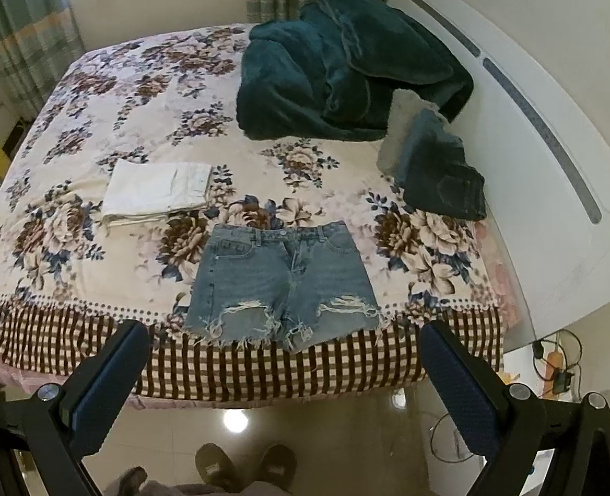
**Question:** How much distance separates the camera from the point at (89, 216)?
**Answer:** Around 33.9 inches.

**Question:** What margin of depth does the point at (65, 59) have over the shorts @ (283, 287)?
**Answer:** Around 28.3 inches.

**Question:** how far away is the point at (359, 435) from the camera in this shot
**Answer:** Around 42.2 inches.

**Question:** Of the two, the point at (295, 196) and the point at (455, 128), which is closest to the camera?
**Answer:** The point at (295, 196).

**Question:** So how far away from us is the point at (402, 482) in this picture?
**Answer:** Around 38.3 inches.

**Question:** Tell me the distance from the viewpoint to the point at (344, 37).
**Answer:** Around 37.4 inches.

